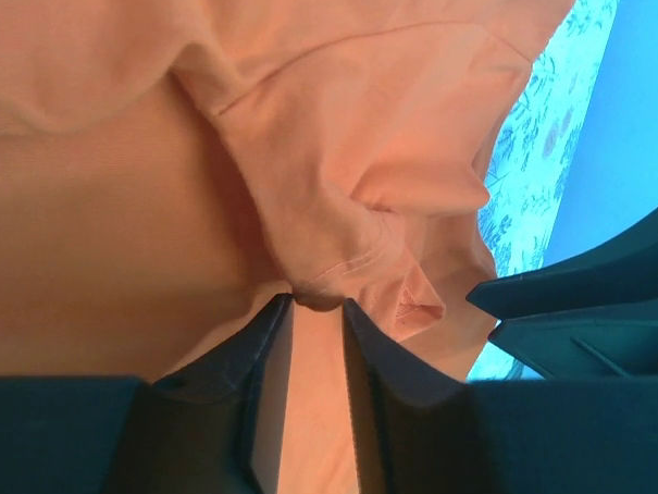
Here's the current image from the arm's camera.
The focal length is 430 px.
which nearer point (478, 305) vs point (362, 59)	point (362, 59)
depth order point (115, 227) vs point (333, 338) - farther	point (333, 338)
point (396, 217) camera distance (millimetres)	186
point (362, 59) / point (143, 291) distance (millimetres)	96
point (143, 291) observed depth (millimetres)	116
